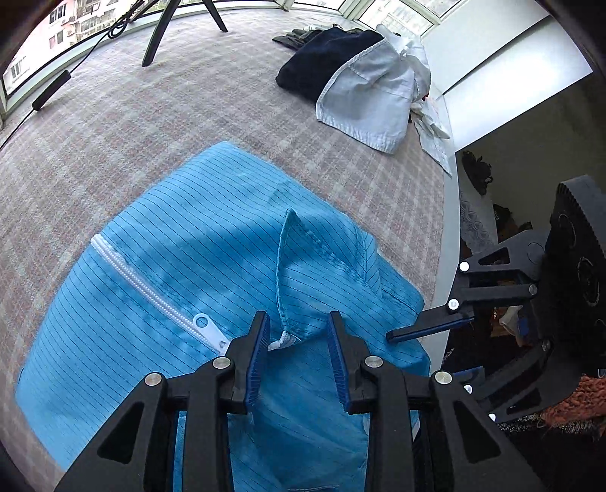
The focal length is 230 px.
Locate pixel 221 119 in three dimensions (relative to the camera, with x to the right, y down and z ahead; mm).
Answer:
(-94, -164, 237)

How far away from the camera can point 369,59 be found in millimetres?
265

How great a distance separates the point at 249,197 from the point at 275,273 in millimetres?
62

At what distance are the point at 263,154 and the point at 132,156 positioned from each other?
5.82 inches

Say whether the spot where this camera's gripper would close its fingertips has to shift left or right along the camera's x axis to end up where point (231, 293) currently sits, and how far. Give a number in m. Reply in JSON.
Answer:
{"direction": "left", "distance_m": 0.043}

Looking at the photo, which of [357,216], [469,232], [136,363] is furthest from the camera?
[469,232]

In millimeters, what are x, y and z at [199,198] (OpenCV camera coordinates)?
(-73, -42, 157)

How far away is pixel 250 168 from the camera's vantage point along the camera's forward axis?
18.9 centimetres

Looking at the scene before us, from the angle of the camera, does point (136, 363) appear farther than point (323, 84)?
No

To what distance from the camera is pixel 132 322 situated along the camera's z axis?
115mm

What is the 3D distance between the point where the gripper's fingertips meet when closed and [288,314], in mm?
18

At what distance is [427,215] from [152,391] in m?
0.427

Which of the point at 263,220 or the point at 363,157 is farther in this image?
the point at 363,157

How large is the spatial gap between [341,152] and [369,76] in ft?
0.511

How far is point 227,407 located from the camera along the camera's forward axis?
0.068 metres

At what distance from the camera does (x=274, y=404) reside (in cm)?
13.2

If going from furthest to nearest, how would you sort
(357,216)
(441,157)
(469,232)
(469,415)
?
(469,232) → (441,157) → (357,216) → (469,415)

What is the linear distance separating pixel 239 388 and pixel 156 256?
0.333ft

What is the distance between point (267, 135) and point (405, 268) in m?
0.248

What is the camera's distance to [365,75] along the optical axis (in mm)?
282

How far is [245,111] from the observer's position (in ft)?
0.838

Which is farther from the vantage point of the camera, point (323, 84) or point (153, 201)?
point (323, 84)

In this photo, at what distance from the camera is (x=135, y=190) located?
17.5 centimetres

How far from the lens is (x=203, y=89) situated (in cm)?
24.0

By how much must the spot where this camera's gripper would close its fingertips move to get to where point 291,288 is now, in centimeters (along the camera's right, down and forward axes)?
(-0.5, -1.2, 2.3)

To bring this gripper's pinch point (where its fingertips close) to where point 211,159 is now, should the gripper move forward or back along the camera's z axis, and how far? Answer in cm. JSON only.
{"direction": "forward", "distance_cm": 5.2}

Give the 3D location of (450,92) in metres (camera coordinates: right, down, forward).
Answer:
(0.919, -0.993, 0.934)
